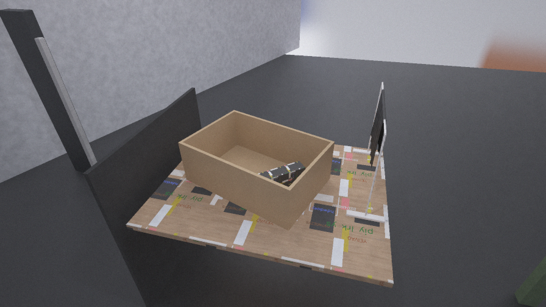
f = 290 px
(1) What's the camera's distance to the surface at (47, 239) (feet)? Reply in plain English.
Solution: The surface at (47, 239) is at a depth of 6.7 feet.
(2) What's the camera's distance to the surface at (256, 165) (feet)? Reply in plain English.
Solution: The surface at (256, 165) is at a depth of 5.2 feet.
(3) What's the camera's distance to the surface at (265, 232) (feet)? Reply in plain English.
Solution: The surface at (265, 232) is at a depth of 3.9 feet.
